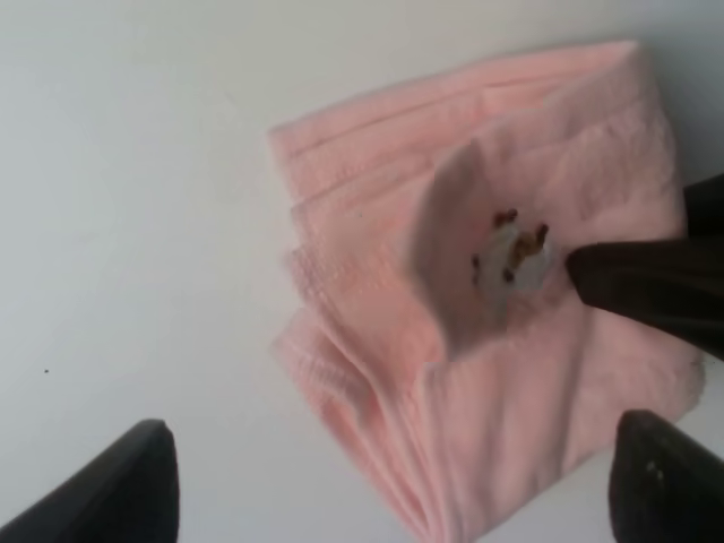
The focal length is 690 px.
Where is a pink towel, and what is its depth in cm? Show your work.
Location: (451, 338)
Opposite edges: (446, 72), (517, 509)
Size in pixels = sqrt((517 - 446)^2 + (509 - 72)^2) = 443 px
Real size: about 14.7 cm
Distance from the camera = focal length * real size / size in pixels = 690 * 14.7 / 443 = 22.9 cm
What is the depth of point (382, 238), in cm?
23.0
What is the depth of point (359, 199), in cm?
23.1
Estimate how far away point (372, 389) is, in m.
0.237
